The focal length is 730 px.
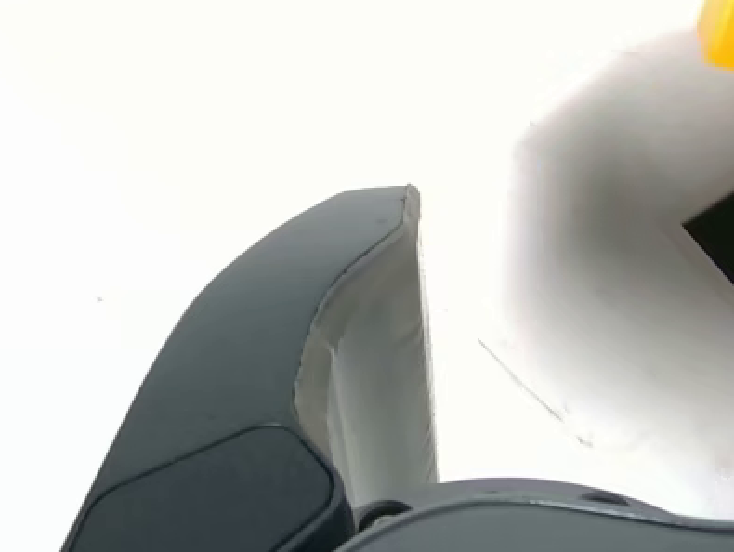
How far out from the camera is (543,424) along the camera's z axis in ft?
0.858

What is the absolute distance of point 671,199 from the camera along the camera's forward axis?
205mm

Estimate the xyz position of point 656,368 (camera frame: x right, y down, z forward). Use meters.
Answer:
(0.096, 0.031, 0.234)

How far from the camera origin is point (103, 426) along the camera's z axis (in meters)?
0.351

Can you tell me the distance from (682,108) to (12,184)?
0.816ft

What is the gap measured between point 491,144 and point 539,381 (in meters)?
0.088

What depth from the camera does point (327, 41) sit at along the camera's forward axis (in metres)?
0.219

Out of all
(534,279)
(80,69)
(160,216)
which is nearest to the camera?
(534,279)

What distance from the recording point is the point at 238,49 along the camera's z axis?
0.230 meters

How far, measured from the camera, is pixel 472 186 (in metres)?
0.226

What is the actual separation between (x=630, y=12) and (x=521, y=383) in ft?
0.426

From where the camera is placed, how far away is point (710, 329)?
0.221 m

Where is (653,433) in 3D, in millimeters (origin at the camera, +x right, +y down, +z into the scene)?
(100, 55, 247)

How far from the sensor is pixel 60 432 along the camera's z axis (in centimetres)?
36.5

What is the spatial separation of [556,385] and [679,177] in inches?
3.39

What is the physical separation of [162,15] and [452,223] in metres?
0.114

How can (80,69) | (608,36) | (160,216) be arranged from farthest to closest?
(160,216) > (80,69) > (608,36)

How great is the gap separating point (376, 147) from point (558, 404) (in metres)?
0.111

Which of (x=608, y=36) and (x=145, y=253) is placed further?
(x=145, y=253)

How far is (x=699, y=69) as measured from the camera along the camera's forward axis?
0.611 ft

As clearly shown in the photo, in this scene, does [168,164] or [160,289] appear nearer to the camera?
[168,164]

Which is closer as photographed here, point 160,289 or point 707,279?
point 707,279

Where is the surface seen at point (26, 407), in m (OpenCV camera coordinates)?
(-0.165, 0.064, 0.365)
